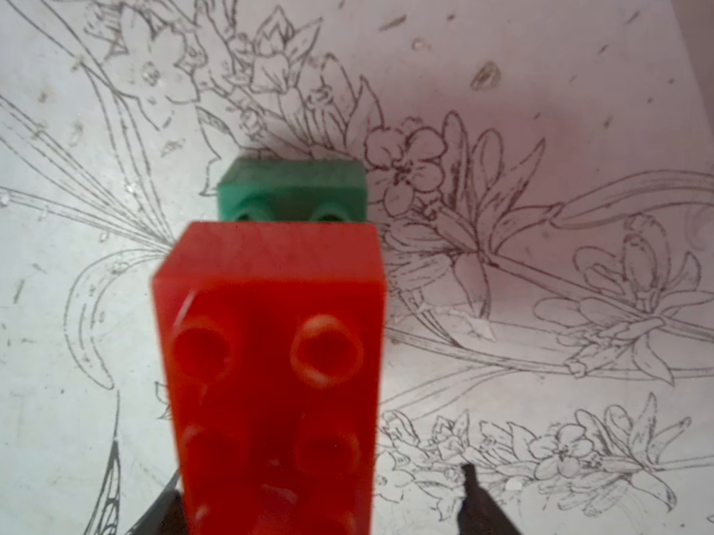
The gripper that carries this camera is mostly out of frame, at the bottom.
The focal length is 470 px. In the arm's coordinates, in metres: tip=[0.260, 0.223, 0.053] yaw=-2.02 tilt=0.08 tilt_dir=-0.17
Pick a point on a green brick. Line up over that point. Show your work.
Green brick: pixel (266, 190)
Spot straight below the gripper: (326, 518)
Offset right in the image ≈ -0.014 m
Offset up in the image ≈ 0.056 m
Image right, in the arm's axes = (cos(yaw), sin(yaw)) = (cos(-2.02), sin(-2.02)) = (-0.434, -0.901)
Image up, in the arm's axes = (-sin(yaw), cos(yaw)) = (0.901, -0.434)
Move = offset right * image right + offset up * image up = -0.014 * (-0.434, -0.901) + 0.056 * (0.901, -0.434) = (0.057, -0.012) m
Goal = tip + move = (0.260, 0.223) + (0.057, -0.012) = (0.317, 0.211) m
Distance to move = sqrt(0.057^2 + (-0.012)^2) = 0.058 m
Lined up before moving (within 0.02 m)? 0.058 >= 0.02, so no
